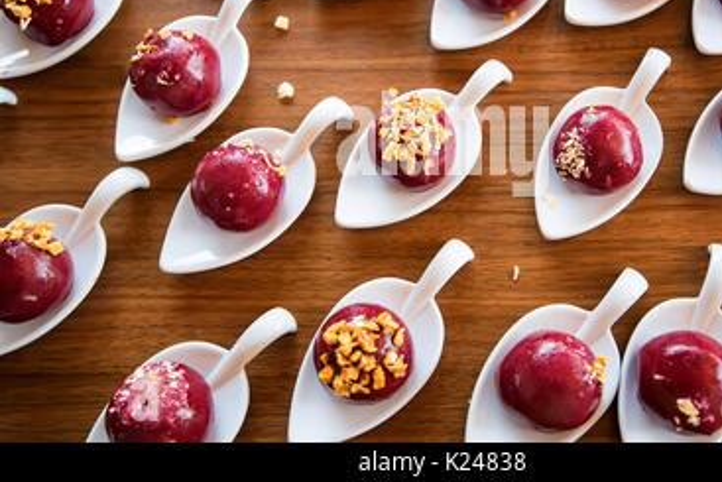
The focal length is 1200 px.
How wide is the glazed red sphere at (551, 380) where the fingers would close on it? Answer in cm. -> Best guess: 4.0 cm.
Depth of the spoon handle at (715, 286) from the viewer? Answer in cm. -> I'd say 47.2 cm.
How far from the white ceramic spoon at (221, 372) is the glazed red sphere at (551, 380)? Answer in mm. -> Close to 131 mm.
